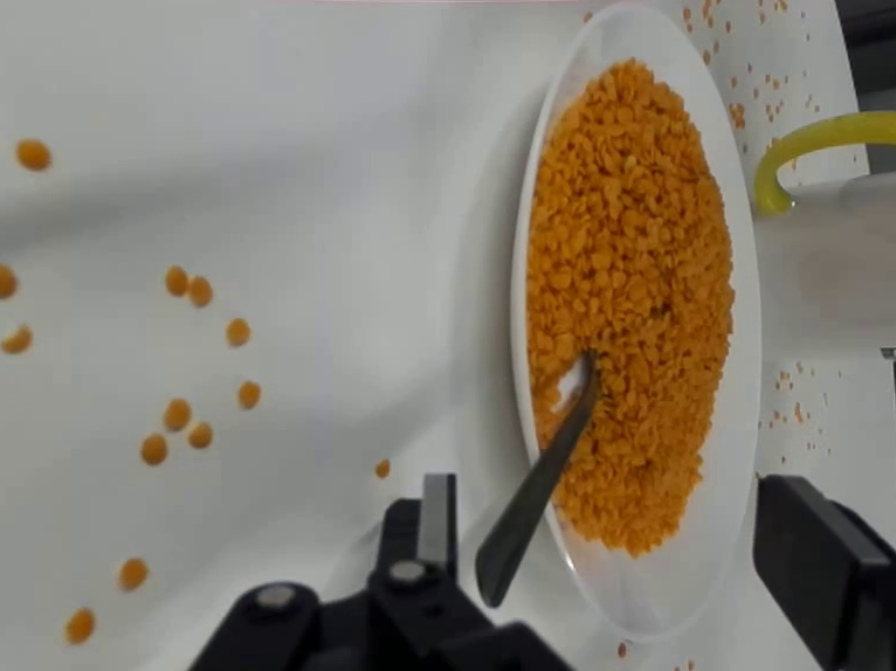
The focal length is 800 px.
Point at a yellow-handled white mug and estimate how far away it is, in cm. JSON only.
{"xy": [869, 281], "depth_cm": 32.1}
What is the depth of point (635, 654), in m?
0.27
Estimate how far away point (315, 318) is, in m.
0.15
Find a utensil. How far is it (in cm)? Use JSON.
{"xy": [542, 492], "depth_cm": 17.4}
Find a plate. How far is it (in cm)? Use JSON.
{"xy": [686, 580], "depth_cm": 26.9}
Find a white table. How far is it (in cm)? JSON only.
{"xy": [302, 94], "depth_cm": 14.5}
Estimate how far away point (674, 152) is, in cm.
23.3
